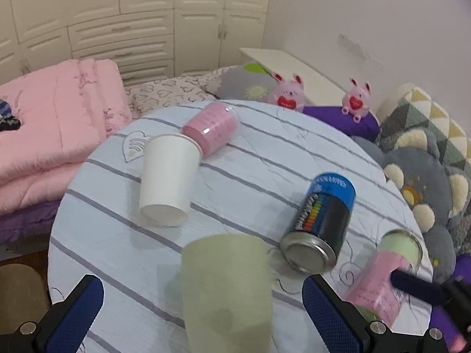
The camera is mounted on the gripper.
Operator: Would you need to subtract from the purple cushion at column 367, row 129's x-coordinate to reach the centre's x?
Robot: yes
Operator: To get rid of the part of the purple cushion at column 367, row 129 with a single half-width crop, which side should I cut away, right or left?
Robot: right
